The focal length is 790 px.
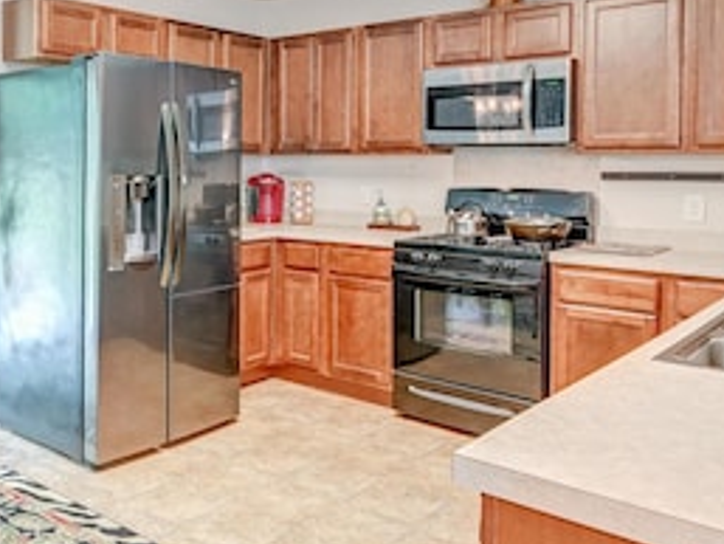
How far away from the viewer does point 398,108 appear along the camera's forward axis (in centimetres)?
452

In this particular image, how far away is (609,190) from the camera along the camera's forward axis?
4.30 meters

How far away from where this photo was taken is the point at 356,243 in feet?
14.3

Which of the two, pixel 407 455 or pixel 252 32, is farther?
pixel 252 32

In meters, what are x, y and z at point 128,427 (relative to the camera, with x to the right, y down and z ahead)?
(-1.03, 0.67, 3.42)

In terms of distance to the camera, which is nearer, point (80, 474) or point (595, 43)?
point (80, 474)

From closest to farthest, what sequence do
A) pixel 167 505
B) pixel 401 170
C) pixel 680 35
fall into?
pixel 167 505
pixel 680 35
pixel 401 170

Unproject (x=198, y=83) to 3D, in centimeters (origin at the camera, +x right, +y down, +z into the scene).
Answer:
(-77, -88, 356)

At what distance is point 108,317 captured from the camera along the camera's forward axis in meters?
3.27

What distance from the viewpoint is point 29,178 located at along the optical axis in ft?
11.1

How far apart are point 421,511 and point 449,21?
8.16 ft

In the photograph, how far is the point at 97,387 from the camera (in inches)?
129

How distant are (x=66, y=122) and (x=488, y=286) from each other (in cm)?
208

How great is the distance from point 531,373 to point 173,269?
1682 millimetres

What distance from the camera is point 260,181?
519 centimetres

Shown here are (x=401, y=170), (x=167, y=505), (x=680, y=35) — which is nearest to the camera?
(x=167, y=505)

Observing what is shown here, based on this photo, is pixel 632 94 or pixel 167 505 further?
pixel 632 94

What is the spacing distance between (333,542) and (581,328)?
1508mm

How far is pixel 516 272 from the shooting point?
3.83 m

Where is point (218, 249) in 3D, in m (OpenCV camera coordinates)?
(-0.71, -0.11, 3.79)

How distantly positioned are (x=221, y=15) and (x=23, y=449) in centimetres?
292

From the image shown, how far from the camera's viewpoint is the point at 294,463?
140 inches

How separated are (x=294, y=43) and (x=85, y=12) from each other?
5.19 feet
